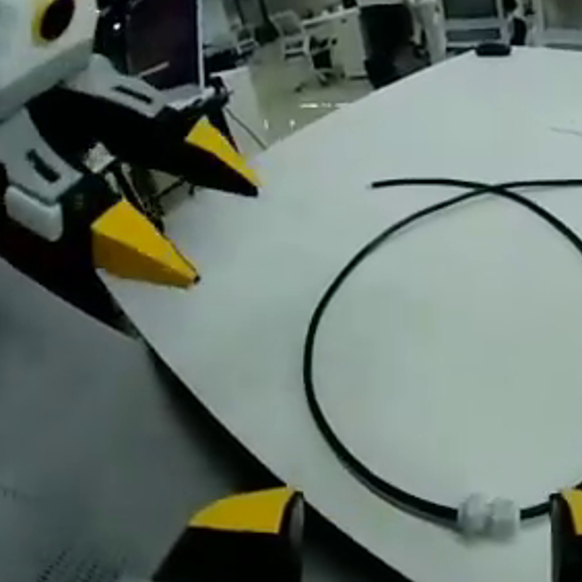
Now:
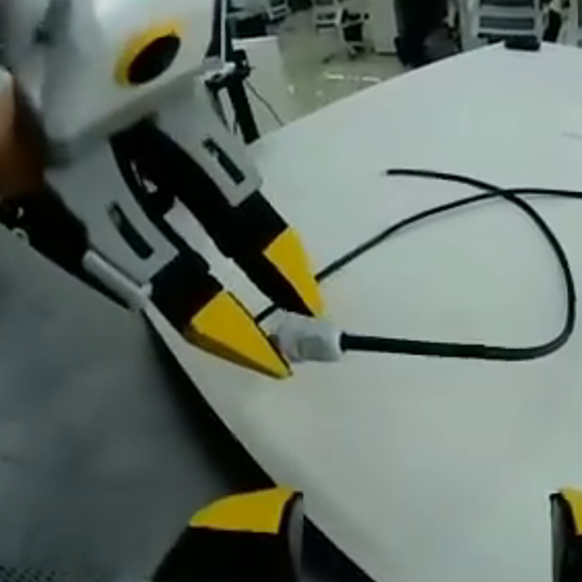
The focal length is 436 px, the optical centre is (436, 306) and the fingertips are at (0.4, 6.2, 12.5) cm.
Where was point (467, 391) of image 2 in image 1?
[471, 377]
